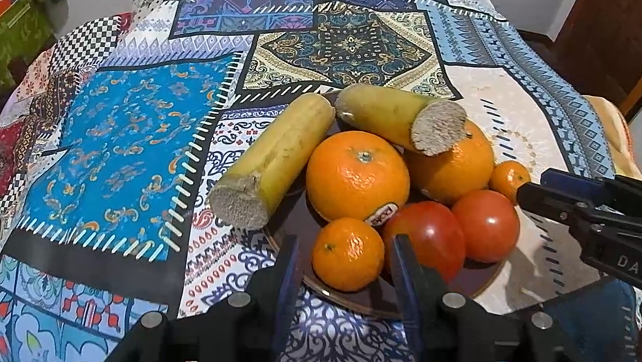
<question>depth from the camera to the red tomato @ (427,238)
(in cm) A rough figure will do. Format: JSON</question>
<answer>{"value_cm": 14}</answer>
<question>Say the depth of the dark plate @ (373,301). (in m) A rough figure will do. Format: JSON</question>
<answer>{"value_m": 0.15}</answer>
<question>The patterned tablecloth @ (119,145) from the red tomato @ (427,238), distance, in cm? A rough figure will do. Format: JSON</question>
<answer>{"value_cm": 25}</answer>
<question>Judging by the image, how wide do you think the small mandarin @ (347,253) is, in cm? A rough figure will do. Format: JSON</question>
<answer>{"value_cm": 4}</answer>
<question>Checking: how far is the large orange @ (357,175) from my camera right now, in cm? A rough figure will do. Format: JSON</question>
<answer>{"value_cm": 16}</answer>
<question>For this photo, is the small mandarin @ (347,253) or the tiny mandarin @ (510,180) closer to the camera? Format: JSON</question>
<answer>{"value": "small mandarin"}</answer>
